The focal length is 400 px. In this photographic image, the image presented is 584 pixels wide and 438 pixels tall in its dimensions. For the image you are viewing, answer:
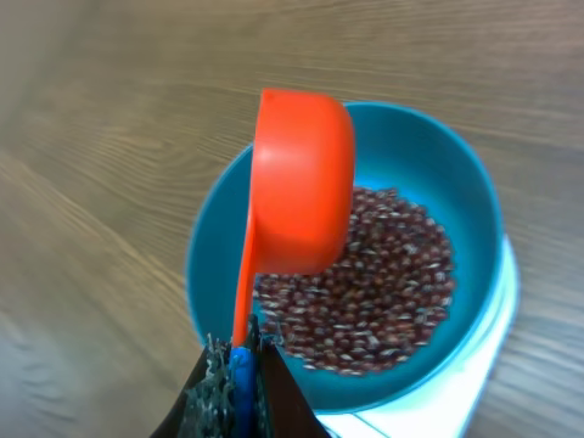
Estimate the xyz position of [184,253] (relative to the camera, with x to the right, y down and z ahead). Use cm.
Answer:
(-10.7, 3.4, 38.2)

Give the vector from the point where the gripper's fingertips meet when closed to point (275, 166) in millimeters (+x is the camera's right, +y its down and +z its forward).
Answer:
(5, -49, 15)

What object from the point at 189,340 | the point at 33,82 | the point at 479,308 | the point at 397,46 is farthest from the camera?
the point at 33,82

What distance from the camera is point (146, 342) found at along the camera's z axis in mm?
355

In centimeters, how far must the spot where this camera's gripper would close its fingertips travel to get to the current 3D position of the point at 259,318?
16.8

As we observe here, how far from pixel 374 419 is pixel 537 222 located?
159mm

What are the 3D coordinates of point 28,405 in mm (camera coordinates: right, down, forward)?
(-275, 196, 385)

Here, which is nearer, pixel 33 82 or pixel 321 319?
pixel 321 319

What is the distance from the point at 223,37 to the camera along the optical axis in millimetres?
519

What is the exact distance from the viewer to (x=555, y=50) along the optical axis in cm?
31.0

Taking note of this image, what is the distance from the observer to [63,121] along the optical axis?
24.88 inches

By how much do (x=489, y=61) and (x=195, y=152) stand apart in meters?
0.29

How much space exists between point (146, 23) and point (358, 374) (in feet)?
2.17

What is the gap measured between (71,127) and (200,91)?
27.2 centimetres

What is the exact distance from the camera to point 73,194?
1.700ft

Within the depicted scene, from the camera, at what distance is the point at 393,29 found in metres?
0.39

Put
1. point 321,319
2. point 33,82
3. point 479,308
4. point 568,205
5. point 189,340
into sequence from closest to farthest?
point 479,308 < point 321,319 < point 568,205 < point 189,340 < point 33,82

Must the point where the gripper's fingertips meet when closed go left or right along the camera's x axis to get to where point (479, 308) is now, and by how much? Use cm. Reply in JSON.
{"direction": "right", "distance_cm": 8.9}

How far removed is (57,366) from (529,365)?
1.364 feet

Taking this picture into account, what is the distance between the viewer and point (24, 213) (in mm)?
556

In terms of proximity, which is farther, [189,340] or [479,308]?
[189,340]

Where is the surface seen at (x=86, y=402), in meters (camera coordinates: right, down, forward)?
(-0.194, 0.174, 0.354)

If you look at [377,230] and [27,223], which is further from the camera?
[27,223]

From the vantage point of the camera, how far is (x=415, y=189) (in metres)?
0.26

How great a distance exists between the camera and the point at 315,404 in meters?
0.18

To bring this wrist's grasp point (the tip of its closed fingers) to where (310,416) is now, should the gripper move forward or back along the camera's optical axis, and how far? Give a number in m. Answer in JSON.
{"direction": "back", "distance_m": 0.034}

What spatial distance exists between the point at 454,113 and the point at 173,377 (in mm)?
315
